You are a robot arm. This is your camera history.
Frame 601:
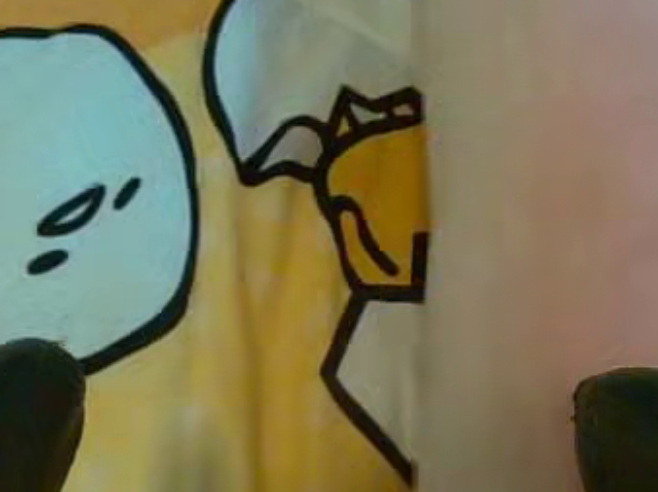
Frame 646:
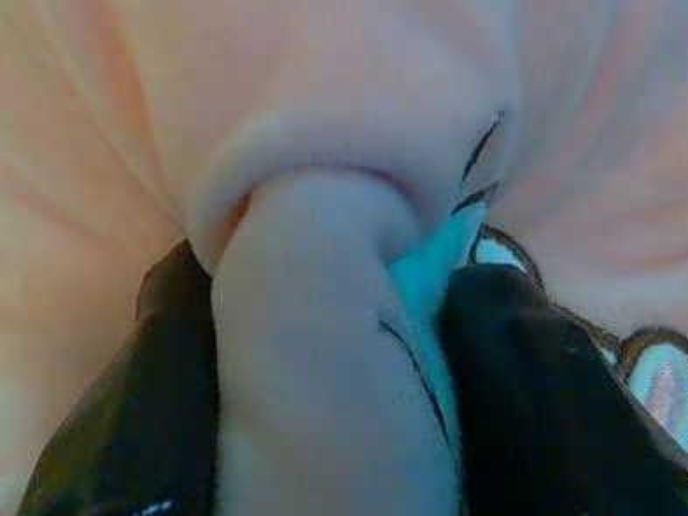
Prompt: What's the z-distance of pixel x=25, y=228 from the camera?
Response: 0.105 metres

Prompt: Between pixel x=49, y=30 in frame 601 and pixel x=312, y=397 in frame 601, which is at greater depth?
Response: Pixel x=49, y=30 in frame 601

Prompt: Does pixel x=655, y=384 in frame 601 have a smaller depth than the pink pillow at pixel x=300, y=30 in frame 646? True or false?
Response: False

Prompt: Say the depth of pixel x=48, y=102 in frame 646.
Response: 0.095 metres

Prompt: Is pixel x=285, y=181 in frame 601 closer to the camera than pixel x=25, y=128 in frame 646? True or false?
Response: False

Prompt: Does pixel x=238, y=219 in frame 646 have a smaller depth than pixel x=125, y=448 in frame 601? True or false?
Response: True

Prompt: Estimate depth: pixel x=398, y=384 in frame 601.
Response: 0.222 metres

